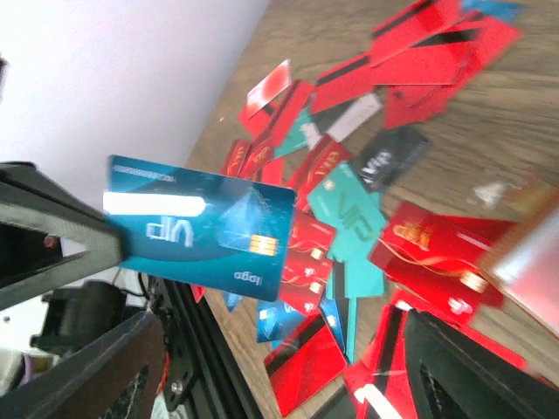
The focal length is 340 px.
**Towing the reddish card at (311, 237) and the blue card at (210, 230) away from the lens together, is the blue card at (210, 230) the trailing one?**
Yes.

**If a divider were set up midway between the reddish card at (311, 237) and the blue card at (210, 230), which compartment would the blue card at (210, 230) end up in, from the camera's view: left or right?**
Left.

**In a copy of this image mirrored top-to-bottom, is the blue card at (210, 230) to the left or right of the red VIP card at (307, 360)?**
Left.

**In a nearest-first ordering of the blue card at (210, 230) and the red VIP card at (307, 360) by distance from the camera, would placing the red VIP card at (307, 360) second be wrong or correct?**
Correct.

